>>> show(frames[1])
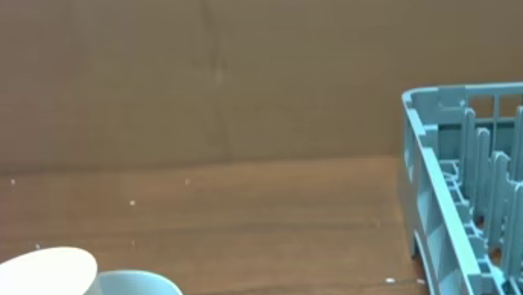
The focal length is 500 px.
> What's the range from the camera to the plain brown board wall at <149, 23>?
~23.8 inches
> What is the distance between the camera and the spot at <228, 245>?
~18.9 inches
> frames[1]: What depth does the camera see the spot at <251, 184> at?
~23.4 inches
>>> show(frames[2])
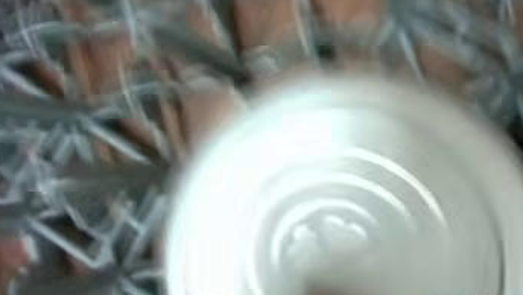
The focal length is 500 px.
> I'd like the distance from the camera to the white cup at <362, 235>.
~4.6 inches
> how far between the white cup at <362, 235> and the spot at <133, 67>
~6.2 inches
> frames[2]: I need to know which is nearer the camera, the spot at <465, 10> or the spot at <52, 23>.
The spot at <465, 10>
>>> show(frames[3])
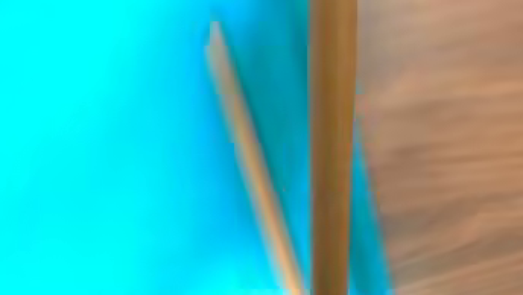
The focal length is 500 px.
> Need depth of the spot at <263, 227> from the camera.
~8.1 inches
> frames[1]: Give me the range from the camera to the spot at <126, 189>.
~24.7 inches
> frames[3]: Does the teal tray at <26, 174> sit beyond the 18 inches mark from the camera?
No
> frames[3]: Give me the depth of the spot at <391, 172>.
~7.9 inches
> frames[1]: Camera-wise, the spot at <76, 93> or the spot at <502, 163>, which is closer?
The spot at <502, 163>
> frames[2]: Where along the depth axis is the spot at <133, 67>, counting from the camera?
~9.4 inches
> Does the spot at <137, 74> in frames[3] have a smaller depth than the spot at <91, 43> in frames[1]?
Yes
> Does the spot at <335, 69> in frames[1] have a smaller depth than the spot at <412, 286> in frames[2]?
No
